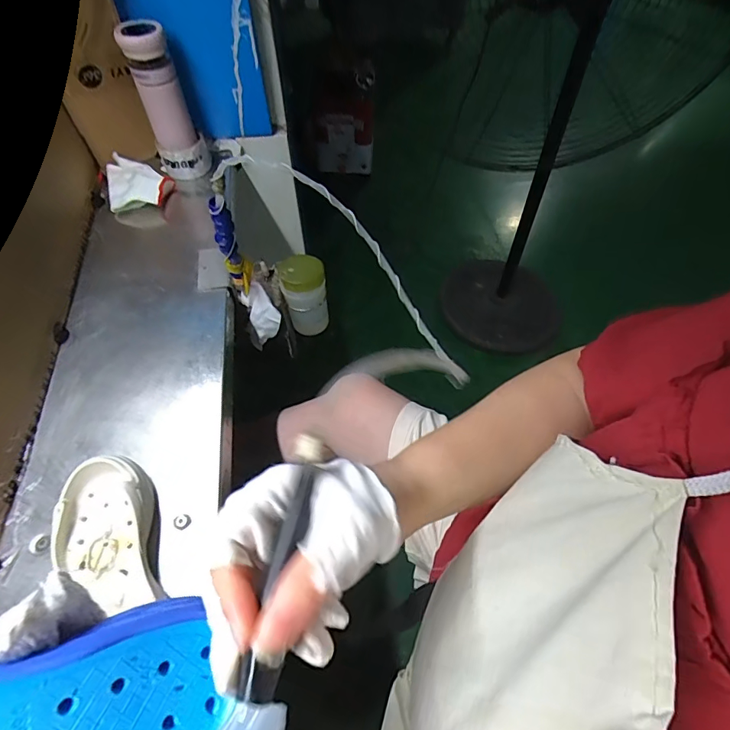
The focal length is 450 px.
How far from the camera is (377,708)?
39.96 inches

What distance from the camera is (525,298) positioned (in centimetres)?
165.3

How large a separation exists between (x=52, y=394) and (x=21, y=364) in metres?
0.049

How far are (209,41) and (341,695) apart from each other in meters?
1.307

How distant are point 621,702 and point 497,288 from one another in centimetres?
161.5

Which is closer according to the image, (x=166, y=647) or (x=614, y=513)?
(x=614, y=513)

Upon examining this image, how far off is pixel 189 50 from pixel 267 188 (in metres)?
0.284

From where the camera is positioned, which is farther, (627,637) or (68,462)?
(68,462)

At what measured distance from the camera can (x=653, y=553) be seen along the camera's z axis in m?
0.172

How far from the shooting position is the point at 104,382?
0.592m

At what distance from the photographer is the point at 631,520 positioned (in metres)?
0.189

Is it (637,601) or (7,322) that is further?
(7,322)

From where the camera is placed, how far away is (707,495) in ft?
0.567

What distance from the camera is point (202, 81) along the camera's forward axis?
0.814m

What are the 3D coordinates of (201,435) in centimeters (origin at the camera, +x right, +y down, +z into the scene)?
(-19.2, 8.1, 54.8)

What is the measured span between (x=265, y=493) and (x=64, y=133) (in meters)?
0.814

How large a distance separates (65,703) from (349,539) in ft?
0.433

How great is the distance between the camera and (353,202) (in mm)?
2389

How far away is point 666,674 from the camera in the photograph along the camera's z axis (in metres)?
0.153

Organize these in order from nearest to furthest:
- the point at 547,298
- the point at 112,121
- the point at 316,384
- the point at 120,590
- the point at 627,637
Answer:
the point at 627,637
the point at 120,590
the point at 112,121
the point at 316,384
the point at 547,298

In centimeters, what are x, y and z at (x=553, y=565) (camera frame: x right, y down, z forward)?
(8.8, 9.3, 21.3)

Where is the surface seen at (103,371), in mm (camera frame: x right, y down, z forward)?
(-337, 6, 601)

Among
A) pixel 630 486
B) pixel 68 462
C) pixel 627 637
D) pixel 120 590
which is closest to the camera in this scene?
pixel 627 637
